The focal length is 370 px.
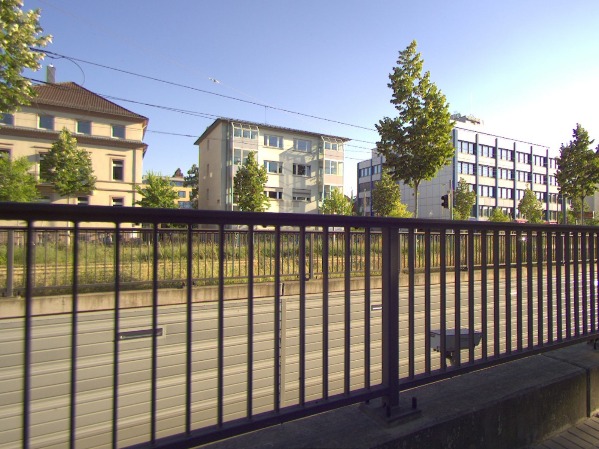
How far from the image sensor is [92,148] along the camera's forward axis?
36.2 metres

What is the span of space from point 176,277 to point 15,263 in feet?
33.9

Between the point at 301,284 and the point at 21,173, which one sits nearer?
the point at 301,284

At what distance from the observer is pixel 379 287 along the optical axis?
8.28 m

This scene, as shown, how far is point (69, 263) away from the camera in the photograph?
45.2ft

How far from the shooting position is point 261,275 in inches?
321

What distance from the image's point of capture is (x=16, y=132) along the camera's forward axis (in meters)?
33.8

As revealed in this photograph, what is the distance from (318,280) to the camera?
7615 millimetres

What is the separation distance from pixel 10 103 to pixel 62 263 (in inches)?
342

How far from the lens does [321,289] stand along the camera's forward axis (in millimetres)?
7612

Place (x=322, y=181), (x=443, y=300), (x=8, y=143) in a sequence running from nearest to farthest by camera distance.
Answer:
1. (x=443, y=300)
2. (x=8, y=143)
3. (x=322, y=181)

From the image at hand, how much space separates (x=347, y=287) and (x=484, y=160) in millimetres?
62506

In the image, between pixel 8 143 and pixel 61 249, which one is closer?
pixel 61 249

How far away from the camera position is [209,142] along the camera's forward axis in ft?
149

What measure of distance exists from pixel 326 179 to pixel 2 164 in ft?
101

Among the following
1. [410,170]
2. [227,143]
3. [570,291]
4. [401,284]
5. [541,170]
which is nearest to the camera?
[570,291]

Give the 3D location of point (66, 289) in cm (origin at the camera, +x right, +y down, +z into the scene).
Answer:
(-383, 103, 633)

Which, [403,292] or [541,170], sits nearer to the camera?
[403,292]

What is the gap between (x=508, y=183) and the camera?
2524 inches

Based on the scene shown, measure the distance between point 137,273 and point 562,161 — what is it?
17.2 metres

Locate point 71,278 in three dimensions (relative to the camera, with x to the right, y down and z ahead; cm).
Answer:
(-399, 92, 672)

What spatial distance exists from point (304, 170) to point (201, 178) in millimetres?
13703

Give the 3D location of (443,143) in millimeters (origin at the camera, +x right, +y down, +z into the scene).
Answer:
(4459, -2409, 11180)
